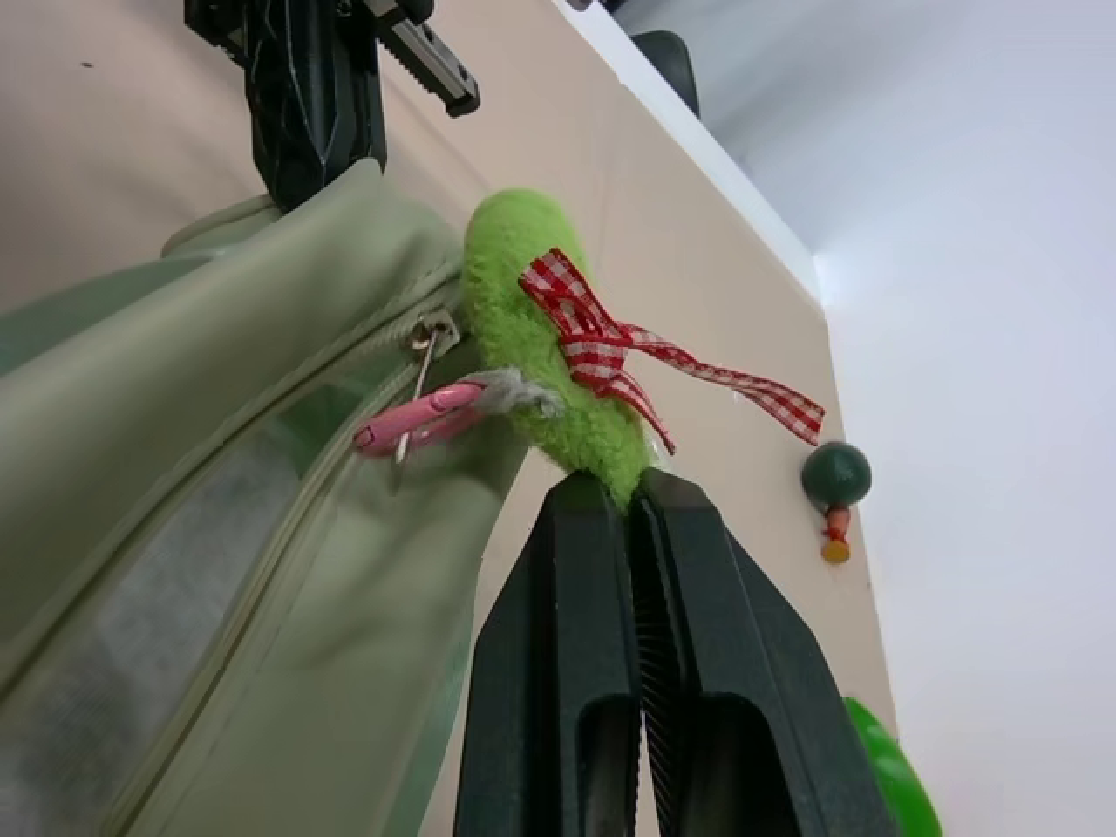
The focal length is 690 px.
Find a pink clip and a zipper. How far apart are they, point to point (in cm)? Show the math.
Pink clip: pixel (436, 417), depth ≈ 10.5 cm
Zipper: pixel (431, 323), depth ≈ 11.7 cm
Offset in the image plane ≈ 1.6 cm
Depth offset = 11.7 − 10.5 = 1.2 cm
Straight-line distance = √(offset in the image plane² + depth offset²) = √(1.6² + 1.2²) = 2.0 cm
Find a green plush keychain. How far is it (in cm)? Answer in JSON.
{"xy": [541, 323], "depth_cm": 10.2}
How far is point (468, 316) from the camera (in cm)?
10.8
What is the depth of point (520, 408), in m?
0.098
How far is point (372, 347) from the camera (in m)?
0.117
